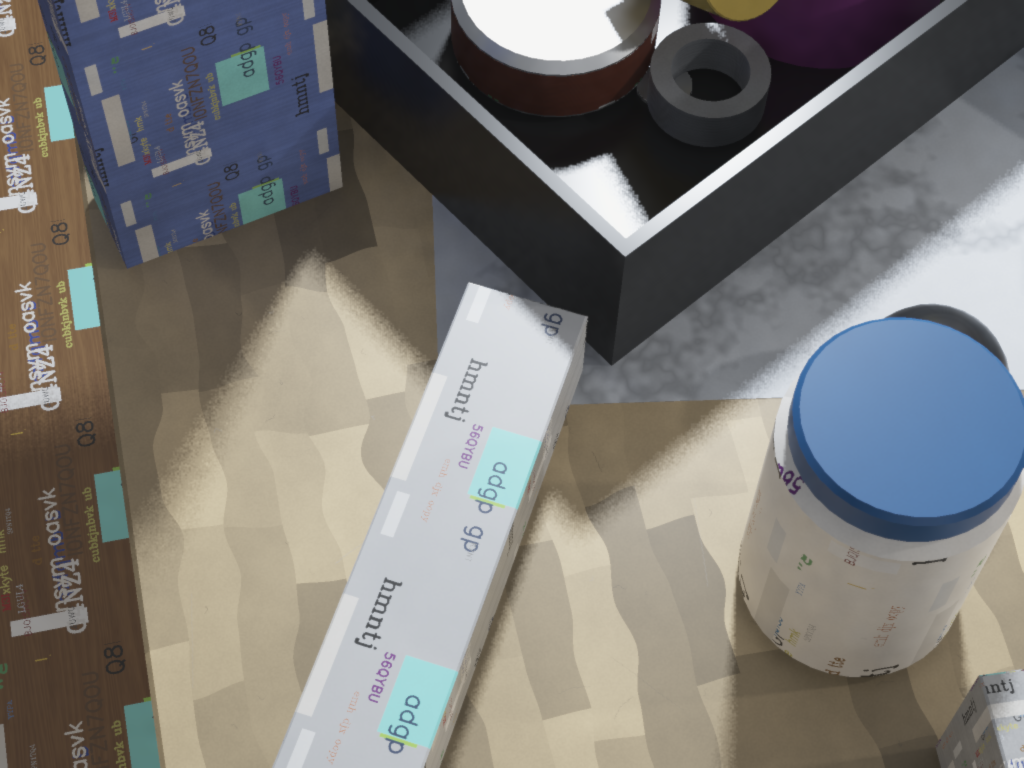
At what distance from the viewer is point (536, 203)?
0.713 meters

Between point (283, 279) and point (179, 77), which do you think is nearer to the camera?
point (179, 77)

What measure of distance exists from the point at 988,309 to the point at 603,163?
0.532ft

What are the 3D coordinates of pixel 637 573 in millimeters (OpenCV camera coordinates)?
(45, 68, 704)

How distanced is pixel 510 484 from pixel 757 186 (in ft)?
0.488

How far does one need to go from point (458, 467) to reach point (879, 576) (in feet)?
0.501

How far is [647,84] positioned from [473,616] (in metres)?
0.264

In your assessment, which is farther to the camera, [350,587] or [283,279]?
[283,279]

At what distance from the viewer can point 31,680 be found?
1326 mm

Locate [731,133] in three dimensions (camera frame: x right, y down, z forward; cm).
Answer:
(8.8, -10.0, 78.8)

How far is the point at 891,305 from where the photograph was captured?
0.763m

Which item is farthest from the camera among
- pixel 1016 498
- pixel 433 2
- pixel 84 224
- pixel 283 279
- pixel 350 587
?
pixel 84 224

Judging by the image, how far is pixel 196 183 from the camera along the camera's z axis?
0.740m

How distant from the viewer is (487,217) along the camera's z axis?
75.5cm

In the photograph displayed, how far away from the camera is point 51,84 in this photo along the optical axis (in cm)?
157.9

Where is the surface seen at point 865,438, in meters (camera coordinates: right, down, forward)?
(0.107, 0.017, 0.595)

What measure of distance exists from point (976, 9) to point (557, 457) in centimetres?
23.8

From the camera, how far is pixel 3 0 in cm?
162.1

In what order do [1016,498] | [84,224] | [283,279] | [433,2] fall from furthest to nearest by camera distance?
[84,224], [433,2], [283,279], [1016,498]

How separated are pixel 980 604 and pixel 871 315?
0.124 m

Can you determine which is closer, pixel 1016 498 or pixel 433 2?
pixel 1016 498

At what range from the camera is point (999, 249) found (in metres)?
0.777

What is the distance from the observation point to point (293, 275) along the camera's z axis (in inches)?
30.11
